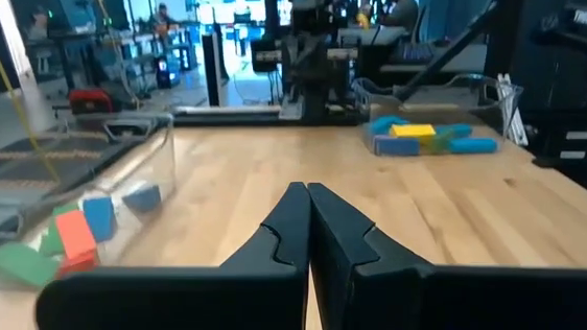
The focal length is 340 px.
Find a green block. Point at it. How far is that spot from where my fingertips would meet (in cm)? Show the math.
Where the fingertips would meet: at (303, 205), depth ~ 11.0 cm
Green block: at (20, 266), depth ~ 33.9 cm
Ahead = object depth - fingertip depth = 33.9 - 11.0 = 22.9 cm
Right of the fingertips ~ -26.5 cm
Down from the fingertips ~ 10.3 cm
Total distance = sqrt(ahead**2 + right**2 + down**2) = sqrt(22.9**2 + (-26.5)**2 + 10.3**2) = 36.5 cm
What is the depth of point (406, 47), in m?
1.29
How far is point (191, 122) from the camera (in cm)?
80.2
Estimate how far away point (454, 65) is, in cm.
92.2
